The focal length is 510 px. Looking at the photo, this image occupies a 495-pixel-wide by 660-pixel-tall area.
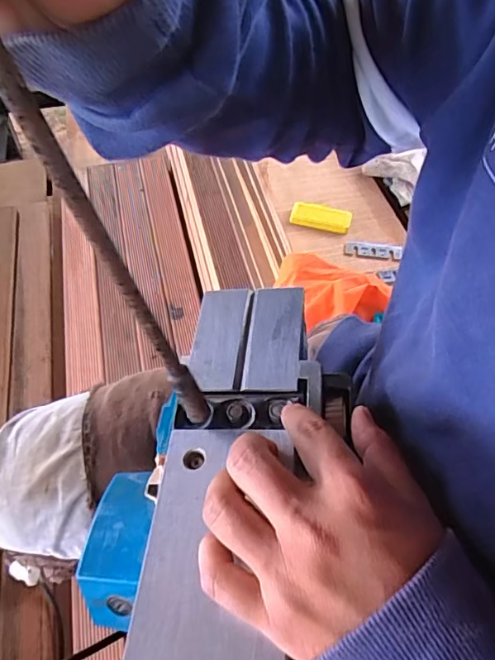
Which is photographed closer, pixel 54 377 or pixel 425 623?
pixel 425 623

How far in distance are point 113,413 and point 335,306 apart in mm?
357

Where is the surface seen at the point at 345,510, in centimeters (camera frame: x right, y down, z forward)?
(4.1, 7.5, 21.2)

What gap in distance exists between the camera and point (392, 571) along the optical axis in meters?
0.206

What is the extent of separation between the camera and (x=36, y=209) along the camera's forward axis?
130.0 centimetres

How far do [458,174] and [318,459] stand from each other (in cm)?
18.2

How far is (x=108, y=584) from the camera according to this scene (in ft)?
0.886

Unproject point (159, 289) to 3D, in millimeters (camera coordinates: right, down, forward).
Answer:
(-178, -82, 1019)

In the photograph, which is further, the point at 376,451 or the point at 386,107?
the point at 386,107

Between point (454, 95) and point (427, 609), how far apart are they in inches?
9.81

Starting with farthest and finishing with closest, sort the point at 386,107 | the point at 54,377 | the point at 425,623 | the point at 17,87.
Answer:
the point at 54,377, the point at 386,107, the point at 425,623, the point at 17,87

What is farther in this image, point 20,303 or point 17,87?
point 20,303

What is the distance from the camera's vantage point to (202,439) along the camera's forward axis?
0.298m

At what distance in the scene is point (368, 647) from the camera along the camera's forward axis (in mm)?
201

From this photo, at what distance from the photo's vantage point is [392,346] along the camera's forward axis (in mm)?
340

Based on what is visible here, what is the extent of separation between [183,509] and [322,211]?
23.87 inches

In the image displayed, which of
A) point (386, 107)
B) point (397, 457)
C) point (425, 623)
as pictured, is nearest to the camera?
point (425, 623)

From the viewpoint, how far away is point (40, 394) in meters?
0.952

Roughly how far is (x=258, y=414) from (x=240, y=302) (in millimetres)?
93

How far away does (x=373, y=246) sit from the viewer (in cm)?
75.6

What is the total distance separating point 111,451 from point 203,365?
0.106m

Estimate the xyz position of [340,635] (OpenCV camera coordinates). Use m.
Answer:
(0.037, 0.122, 0.204)

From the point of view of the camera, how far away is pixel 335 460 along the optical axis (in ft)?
0.758
